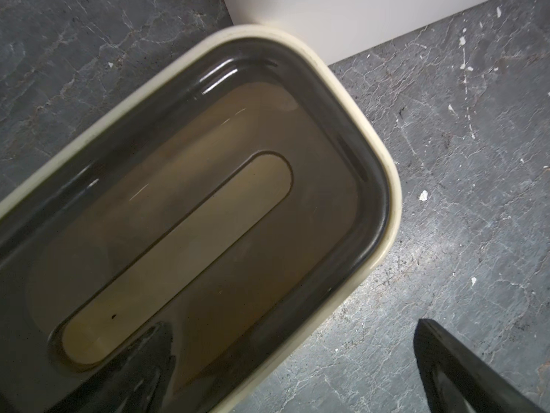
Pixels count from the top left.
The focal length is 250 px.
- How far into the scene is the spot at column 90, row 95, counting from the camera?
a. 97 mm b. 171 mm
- b. 171 mm
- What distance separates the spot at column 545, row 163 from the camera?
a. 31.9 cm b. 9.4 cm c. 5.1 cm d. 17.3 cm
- d. 17.3 cm
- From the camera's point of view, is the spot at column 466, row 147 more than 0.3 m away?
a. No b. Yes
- a. No
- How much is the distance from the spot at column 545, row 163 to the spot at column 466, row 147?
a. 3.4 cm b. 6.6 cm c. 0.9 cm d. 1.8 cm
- b. 6.6 cm
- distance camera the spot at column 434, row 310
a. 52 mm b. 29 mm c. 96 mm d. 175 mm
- d. 175 mm
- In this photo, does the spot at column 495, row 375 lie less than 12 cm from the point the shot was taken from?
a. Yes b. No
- a. Yes
